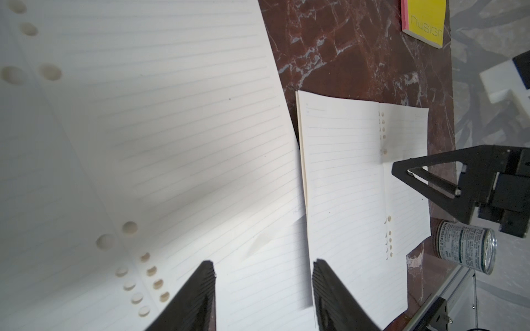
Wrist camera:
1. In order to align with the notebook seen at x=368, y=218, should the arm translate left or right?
Right.
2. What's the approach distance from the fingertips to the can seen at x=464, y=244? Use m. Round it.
0.17 metres.
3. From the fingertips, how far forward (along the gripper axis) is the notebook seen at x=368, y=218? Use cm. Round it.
12 centimetres.
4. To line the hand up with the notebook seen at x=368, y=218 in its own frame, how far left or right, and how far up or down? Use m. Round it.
Right: 0.14 metres and down: 0.08 metres.
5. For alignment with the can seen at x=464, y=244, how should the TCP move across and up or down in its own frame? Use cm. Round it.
Right: 36 centimetres and down: 18 centimetres.
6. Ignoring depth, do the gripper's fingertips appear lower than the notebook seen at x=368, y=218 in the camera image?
Yes.
